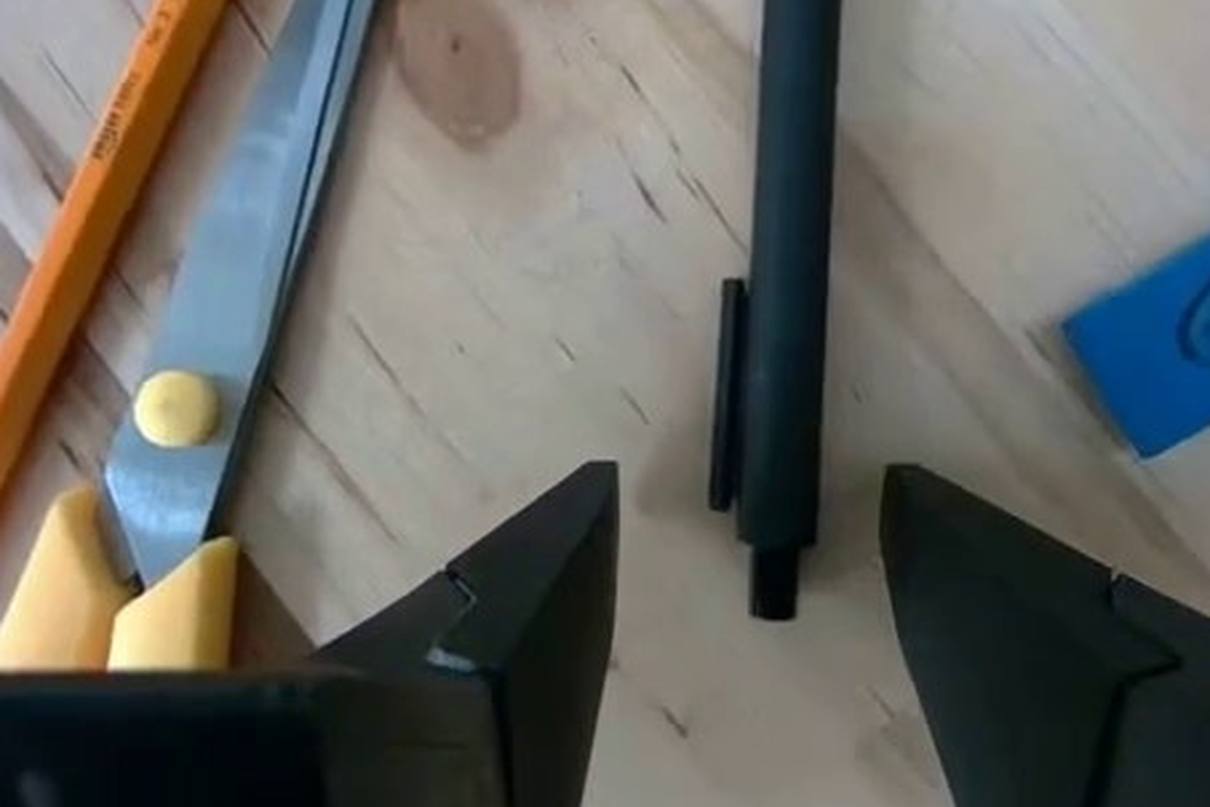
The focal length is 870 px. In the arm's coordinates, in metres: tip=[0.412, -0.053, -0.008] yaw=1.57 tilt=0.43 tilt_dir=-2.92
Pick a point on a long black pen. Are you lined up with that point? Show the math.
Long black pen: pixel (765, 482)
Spot straight below the gripper: (769, 509)
Error right in the image: about 0.000 m
Error up in the image: about 0.004 m
Image right, in the arm's axes = (cos(yaw), sin(yaw)) = (cos(1.57), sin(1.57)) = (0.001, 1.000)
Image up, in the arm's axes = (-sin(yaw), cos(yaw)) = (-1.000, 0.001)
Move = error right * image right + error up * image up = 0.000 * (0.001, 1.000) + 0.004 * (-1.000, 0.001) = (-0.004, 0.000) m
New position = tip + move = (0.412, -0.053) + (-0.004, 0.000) = (0.408, -0.053) m
Length of the move = sqrt((-0.004)^2 + 0.000^2) = 0.004 m
Lined up (within 0.02 m)? 0.004 < 0.02, so yes
